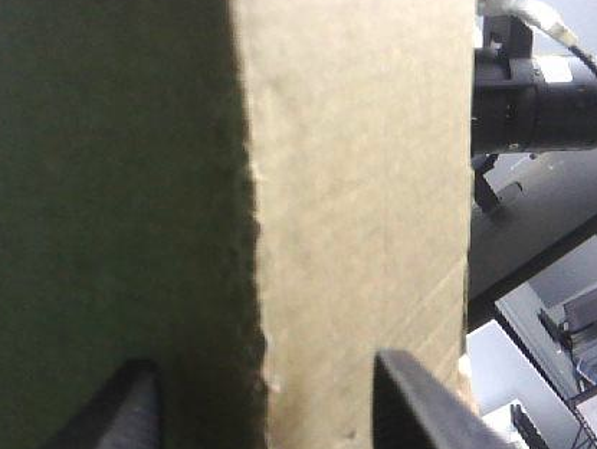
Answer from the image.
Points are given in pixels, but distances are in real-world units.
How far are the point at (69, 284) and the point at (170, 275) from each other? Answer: 0.9 inches
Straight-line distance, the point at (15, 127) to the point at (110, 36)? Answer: 1.1 inches
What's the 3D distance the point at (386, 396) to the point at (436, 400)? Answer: 0.4 inches
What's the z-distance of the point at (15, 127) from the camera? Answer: 4.5 inches
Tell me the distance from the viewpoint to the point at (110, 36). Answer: 3.9 inches
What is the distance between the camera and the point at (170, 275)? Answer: 4.3 inches
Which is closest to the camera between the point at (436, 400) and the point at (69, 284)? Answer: the point at (436, 400)
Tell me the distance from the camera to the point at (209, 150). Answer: 3.9 inches
